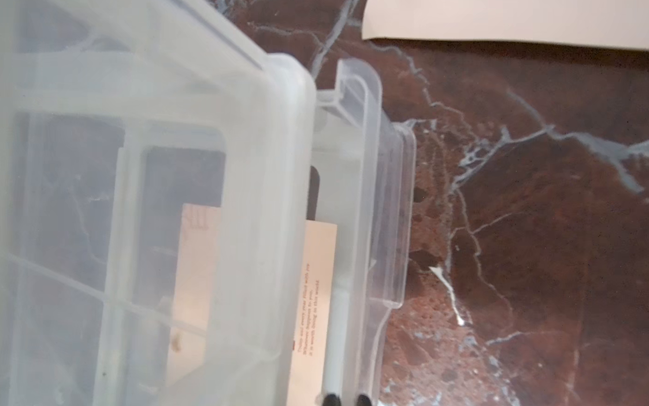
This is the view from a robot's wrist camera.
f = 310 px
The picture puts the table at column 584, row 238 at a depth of 12 centimeters.
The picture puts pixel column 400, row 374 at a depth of 14 centimeters.
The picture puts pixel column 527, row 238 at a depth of 12 centimeters.
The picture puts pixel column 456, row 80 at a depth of 14 centimeters.
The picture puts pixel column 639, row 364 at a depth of 11 centimeters.
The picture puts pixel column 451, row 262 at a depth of 14 centimeters.
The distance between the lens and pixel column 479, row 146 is 13 centimeters.
